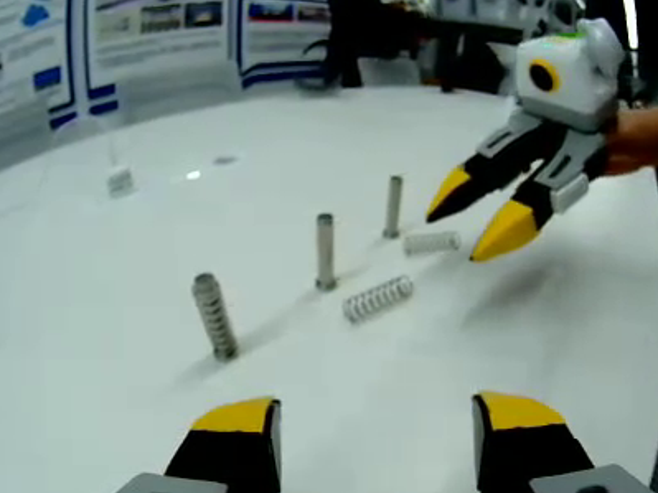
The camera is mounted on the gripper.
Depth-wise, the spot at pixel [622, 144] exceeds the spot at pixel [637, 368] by 29 mm.
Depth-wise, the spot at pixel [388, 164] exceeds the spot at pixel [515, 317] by 282 mm.
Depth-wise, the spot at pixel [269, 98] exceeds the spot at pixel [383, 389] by 913 mm.
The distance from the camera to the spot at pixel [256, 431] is 84 mm.
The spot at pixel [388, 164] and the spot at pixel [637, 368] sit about 423 mm from each other.
